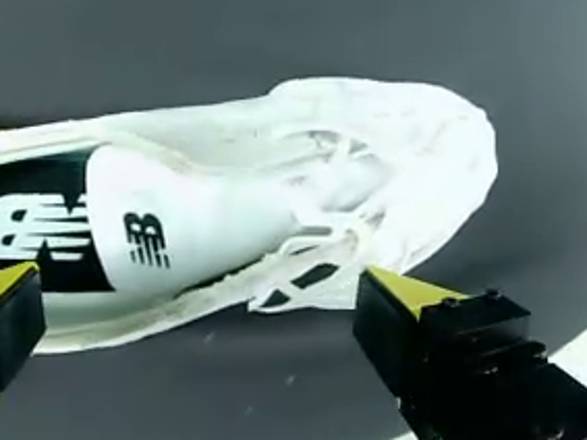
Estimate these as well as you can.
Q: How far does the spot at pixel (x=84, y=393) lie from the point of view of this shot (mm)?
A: Approximately 213 mm.
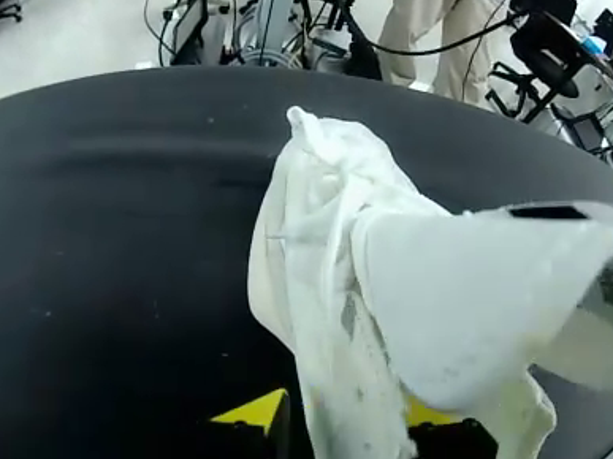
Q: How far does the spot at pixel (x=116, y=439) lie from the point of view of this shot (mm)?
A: Approximately 129 mm.
